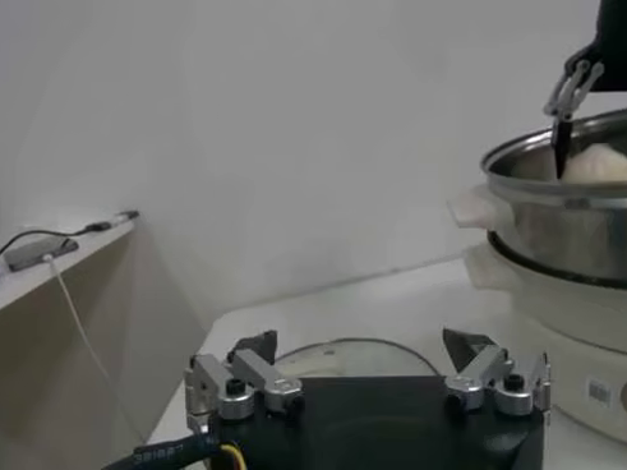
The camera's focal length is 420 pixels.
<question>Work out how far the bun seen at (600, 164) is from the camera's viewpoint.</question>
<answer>39.4 centimetres</answer>
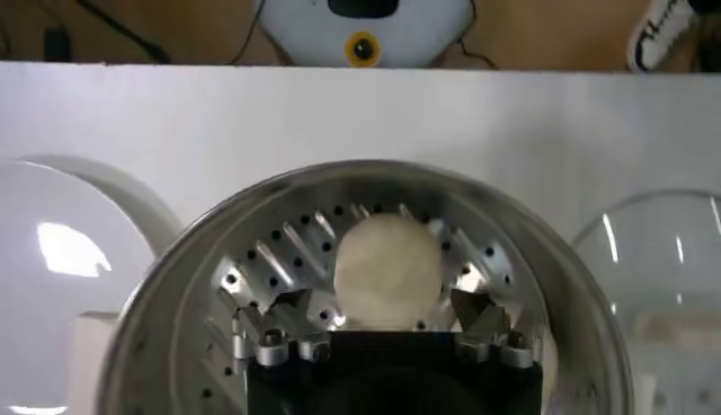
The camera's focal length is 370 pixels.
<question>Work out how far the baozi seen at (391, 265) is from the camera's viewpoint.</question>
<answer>22.4 centimetres</answer>
